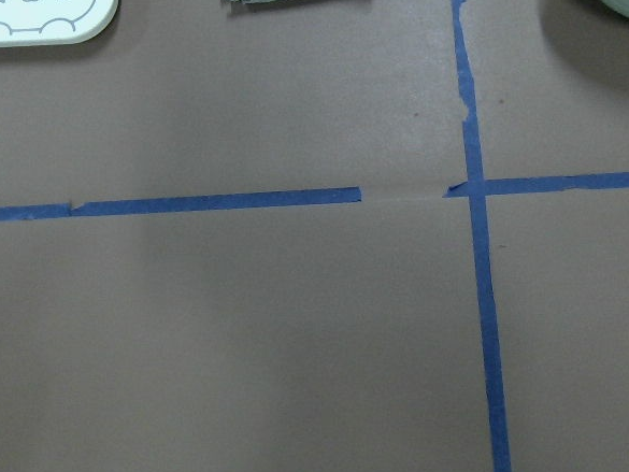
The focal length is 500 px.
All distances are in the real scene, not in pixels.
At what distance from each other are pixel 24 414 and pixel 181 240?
0.14 meters

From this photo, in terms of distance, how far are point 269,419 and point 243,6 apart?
0.914 feet

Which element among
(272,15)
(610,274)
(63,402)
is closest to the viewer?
(610,274)

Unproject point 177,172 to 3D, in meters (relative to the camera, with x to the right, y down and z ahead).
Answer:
(-0.091, -0.042, 0.333)

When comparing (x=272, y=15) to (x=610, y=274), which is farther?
(x=272, y=15)

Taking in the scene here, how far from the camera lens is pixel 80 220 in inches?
13.14

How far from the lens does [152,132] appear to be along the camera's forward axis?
0.34 metres

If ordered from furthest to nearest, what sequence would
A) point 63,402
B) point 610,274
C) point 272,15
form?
point 272,15, point 63,402, point 610,274

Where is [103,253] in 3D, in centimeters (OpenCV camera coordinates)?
(-13.8, 1.1, 32.8)

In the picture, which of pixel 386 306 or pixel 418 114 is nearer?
pixel 386 306

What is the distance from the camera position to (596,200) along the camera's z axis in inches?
11.80

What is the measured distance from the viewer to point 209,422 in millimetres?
300

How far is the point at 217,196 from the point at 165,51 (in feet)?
0.38

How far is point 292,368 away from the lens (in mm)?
301

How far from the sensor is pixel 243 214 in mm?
323

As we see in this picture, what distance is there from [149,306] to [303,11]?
22.6 cm

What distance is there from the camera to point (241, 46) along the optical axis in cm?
34.6

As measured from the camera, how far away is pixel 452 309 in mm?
297

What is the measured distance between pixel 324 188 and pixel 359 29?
11.6 centimetres

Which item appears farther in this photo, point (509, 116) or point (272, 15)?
point (272, 15)

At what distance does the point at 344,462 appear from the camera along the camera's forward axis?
288mm

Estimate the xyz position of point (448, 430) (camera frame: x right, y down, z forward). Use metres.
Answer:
(0.077, 0.111, 0.285)

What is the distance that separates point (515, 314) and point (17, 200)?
0.33m
